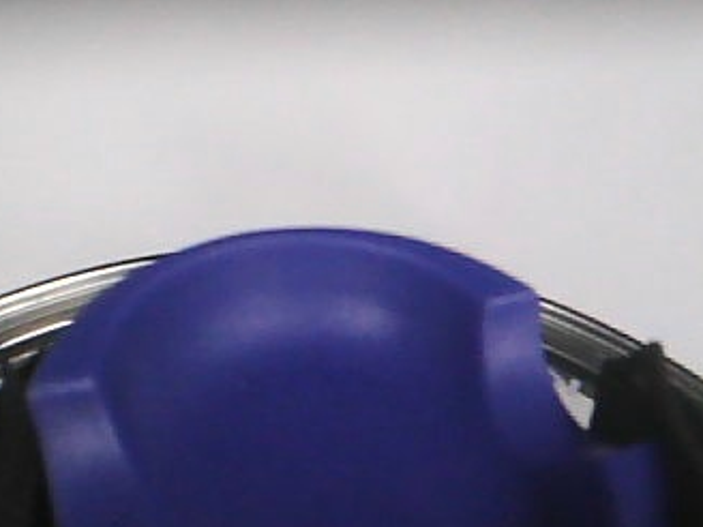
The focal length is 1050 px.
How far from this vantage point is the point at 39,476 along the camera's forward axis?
0.356 feet

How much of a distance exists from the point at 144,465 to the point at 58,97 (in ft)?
0.955

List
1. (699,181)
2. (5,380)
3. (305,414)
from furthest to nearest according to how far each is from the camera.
(699,181), (305,414), (5,380)

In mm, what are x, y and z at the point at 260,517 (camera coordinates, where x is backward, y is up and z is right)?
(-114, -26, -9)

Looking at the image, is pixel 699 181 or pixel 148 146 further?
pixel 699 181

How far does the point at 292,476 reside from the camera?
11.8 cm

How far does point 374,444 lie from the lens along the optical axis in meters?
0.123

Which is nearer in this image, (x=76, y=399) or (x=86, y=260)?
(x=76, y=399)

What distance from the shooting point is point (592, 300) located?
51.0 cm

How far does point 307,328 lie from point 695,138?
15.34 inches

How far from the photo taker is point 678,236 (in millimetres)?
505

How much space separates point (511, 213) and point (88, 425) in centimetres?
37.7

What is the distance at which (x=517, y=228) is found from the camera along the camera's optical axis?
47.3 cm

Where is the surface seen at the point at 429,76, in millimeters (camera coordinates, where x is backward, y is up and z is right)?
(-421, 76, 32)

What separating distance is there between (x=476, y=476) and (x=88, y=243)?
1.024 ft

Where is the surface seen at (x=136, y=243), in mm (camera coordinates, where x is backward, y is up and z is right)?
(-415, 8, -84)

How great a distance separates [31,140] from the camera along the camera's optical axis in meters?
0.380

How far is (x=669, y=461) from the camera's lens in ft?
0.355

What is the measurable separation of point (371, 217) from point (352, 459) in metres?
0.327

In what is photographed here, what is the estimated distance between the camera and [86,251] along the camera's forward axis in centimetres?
40.9

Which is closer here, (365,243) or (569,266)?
(365,243)

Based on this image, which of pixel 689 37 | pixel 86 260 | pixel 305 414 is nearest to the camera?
pixel 305 414
